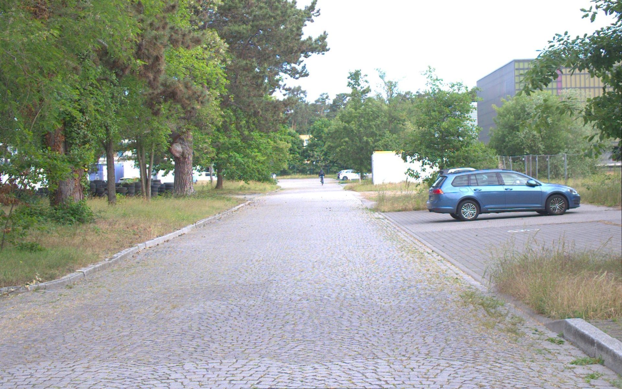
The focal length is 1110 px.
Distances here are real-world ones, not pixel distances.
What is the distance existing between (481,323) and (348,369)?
114 inches

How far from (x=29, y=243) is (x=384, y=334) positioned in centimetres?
1030

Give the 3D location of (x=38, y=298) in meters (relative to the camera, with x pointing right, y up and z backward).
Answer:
(-3.65, -1.45, -14.98)

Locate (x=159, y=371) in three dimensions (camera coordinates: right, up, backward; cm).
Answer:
(-114, -137, -849)

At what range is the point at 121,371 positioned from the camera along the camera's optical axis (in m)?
8.65

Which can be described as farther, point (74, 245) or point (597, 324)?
point (74, 245)

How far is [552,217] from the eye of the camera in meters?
31.7

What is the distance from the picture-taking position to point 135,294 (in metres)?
14.8

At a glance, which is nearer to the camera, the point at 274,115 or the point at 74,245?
the point at 74,245

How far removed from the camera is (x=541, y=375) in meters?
8.42

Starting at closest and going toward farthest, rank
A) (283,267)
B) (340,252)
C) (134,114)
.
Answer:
(283,267), (340,252), (134,114)

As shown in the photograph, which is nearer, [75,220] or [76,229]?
[76,229]

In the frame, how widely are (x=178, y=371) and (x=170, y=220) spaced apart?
74.9 ft

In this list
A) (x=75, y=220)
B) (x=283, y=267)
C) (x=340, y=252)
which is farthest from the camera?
(x=75, y=220)

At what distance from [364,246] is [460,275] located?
5927 mm

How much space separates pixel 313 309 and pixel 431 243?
12.8 m

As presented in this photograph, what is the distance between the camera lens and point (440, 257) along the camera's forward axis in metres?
20.4

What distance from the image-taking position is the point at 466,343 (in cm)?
974

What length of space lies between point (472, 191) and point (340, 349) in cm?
2366

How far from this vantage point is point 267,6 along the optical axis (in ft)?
178

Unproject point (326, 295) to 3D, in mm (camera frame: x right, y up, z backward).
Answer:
(214, -1290, -13753)

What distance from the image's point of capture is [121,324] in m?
11.6

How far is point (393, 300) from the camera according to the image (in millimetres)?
13258
